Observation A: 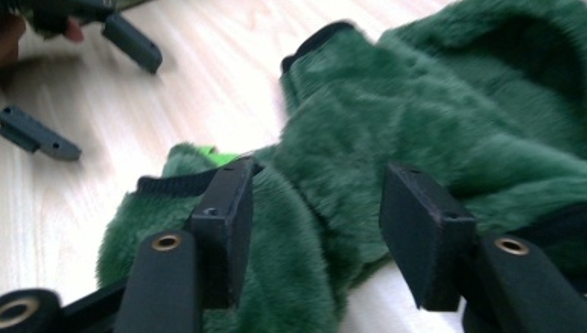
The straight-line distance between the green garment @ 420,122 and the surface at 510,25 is 9.8 centimetres.
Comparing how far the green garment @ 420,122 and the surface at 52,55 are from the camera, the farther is the surface at 52,55.
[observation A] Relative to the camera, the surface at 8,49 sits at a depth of 22.1 centimetres.
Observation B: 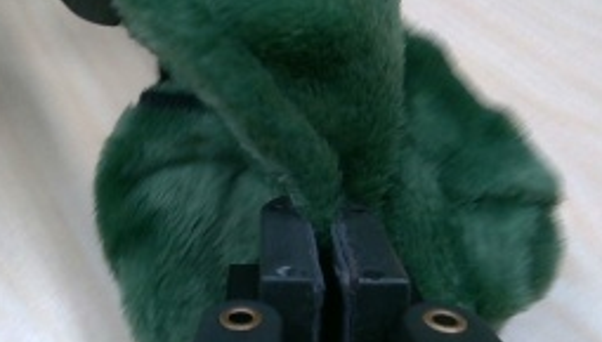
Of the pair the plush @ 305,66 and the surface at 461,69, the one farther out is the surface at 461,69.
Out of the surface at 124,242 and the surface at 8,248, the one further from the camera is the surface at 8,248.
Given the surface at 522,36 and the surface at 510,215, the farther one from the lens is the surface at 522,36.
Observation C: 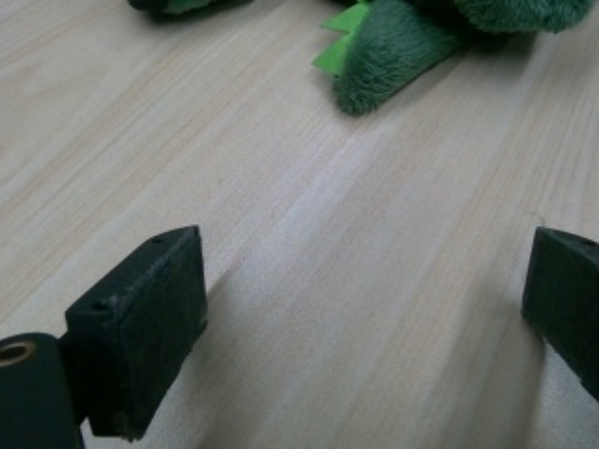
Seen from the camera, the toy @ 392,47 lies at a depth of 12.4 centimetres.
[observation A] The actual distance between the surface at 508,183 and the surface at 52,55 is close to 32.1 centimetres.
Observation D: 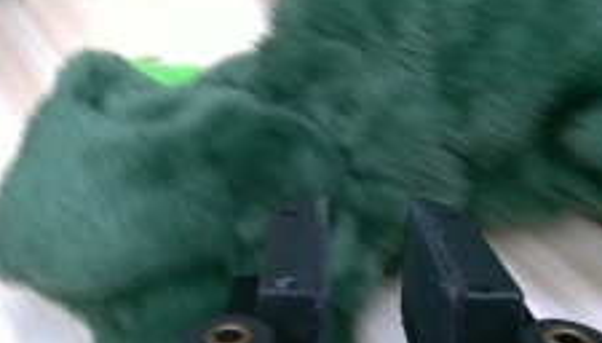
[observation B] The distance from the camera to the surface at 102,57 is 24.9 centimetres.
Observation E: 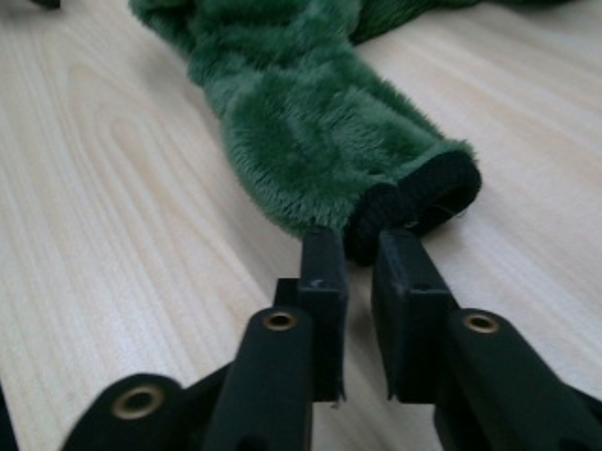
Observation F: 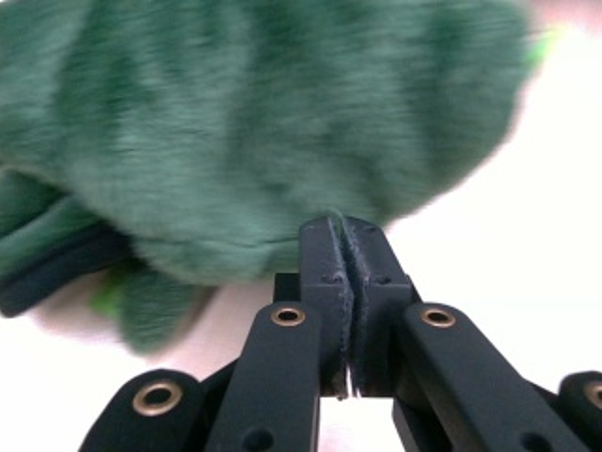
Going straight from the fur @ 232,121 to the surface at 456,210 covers 9.5 centimetres.
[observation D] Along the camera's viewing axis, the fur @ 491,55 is 13.7 centimetres out.
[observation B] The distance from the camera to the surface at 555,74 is 23.6 centimetres.
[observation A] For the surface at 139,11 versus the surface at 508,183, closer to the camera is the surface at 508,183.
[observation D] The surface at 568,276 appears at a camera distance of 15.0 centimetres.
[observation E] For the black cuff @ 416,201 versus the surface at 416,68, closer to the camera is the black cuff @ 416,201.
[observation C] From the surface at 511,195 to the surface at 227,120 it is 9.2 centimetres.
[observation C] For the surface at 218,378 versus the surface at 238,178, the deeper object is the surface at 238,178.
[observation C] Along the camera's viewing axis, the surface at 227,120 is 13.5 centimetres out.
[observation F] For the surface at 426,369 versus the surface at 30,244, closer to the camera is the surface at 426,369.
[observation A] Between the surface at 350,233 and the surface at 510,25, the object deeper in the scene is the surface at 510,25.
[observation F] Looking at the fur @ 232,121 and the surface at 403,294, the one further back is the fur @ 232,121.
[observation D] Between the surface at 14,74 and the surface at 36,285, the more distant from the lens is the surface at 14,74.
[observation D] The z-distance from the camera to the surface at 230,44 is 20.2 centimetres.
